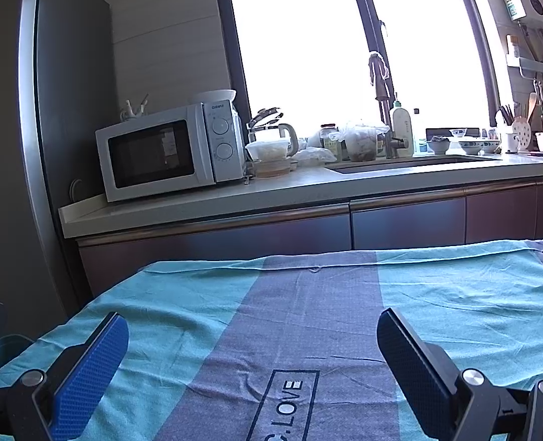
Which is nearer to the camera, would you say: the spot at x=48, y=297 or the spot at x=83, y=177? spot at x=48, y=297
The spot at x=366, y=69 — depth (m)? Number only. 1.270
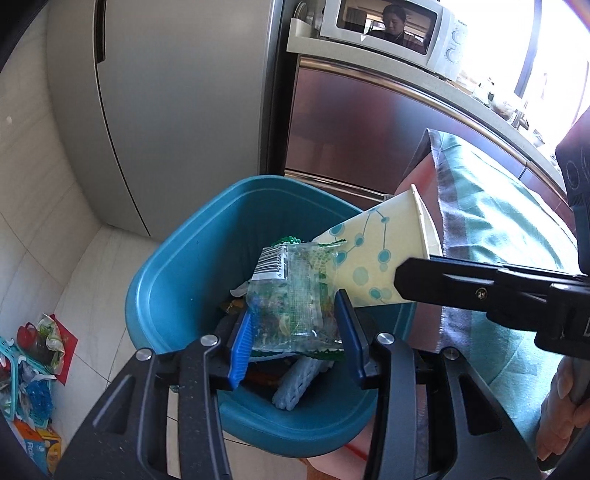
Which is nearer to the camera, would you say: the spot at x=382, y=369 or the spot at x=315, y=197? spot at x=382, y=369
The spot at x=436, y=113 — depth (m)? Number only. 0.407
